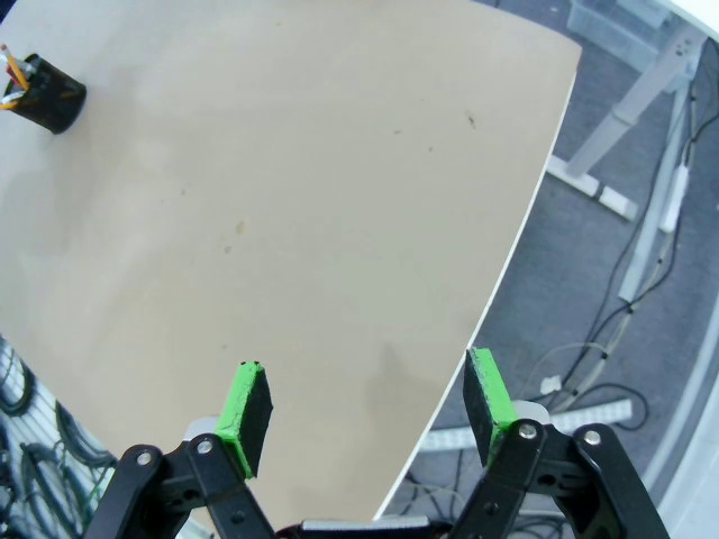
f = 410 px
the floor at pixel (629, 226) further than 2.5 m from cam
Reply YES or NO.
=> NO
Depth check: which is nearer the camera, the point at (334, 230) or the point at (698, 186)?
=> the point at (334, 230)
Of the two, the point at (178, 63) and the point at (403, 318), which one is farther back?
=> the point at (178, 63)
